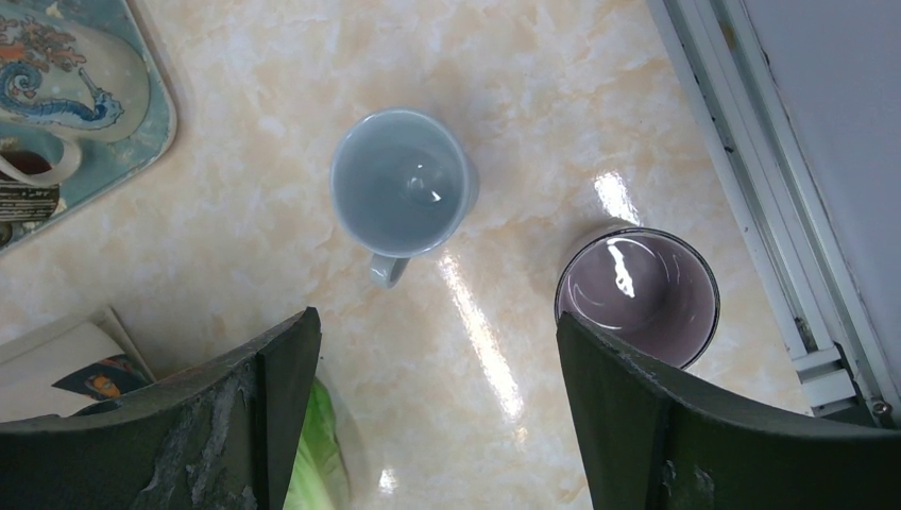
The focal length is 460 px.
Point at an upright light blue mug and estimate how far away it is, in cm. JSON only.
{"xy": [402, 182], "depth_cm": 34.1}
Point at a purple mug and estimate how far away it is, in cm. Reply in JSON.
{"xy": [638, 292], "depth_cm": 33.7}
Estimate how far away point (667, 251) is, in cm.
29.6
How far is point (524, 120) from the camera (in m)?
0.341
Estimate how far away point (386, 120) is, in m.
0.270
